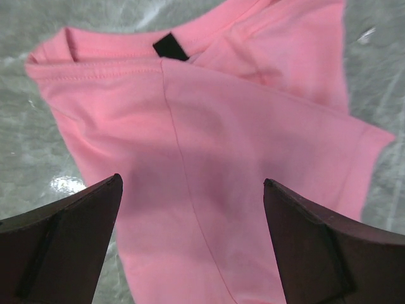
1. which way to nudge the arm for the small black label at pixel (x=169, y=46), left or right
Looks like left.
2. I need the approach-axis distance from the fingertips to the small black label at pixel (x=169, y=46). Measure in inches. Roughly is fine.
The small black label at pixel (x=169, y=46): 3 in.
